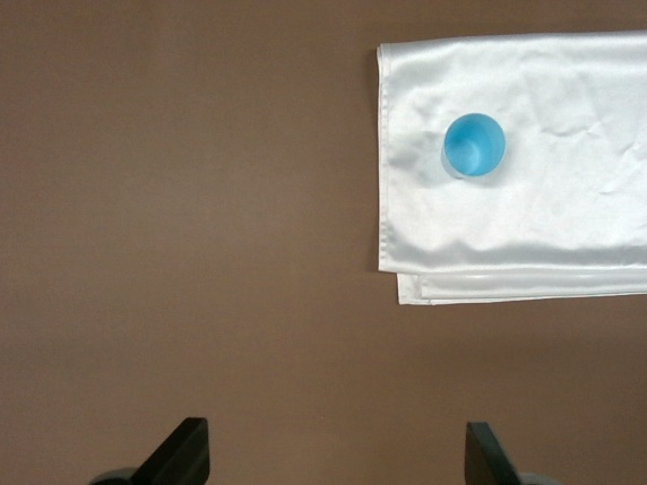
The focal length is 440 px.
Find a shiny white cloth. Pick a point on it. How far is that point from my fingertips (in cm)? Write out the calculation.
Where the fingertips would meet: pixel (337, 441), depth ~ 16.4 cm
Shiny white cloth: pixel (602, 202), depth ~ 61.0 cm
Forward = object depth - fingertip depth = 61.0 - 16.4 = 44.6 cm
Right of the fingertips ~ 34.2 cm
Down from the fingertips ~ -16.5 cm
Distance = sqrt(forward**2 + right**2 + down**2) = sqrt(44.6**2 + 34.2**2 + (-16.5)**2) = 58.6 cm
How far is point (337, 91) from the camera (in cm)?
60.7
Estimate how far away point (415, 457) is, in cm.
64.5
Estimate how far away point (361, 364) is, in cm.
63.5
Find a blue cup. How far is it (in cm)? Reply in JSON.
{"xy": [473, 147], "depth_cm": 60.4}
